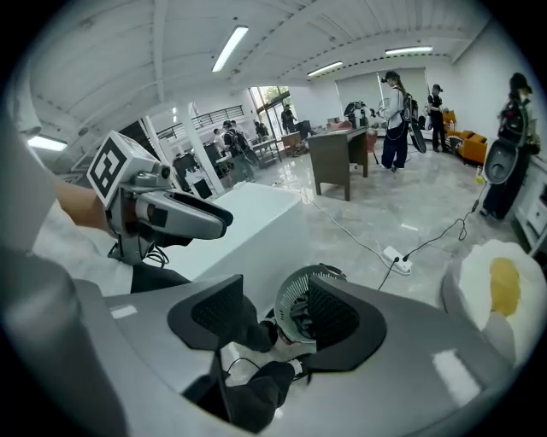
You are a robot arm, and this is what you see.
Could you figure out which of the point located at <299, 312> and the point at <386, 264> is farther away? the point at <386, 264>
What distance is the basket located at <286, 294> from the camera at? ~0.596 metres
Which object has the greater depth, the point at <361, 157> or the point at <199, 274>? the point at <361, 157>
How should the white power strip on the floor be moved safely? Lift it gently by its casing without pulling on the plugged-in cords.
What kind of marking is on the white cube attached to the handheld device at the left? A black-and-white square marker
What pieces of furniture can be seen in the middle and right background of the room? A desk and orange seating
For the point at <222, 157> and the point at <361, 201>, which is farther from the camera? the point at <222, 157>
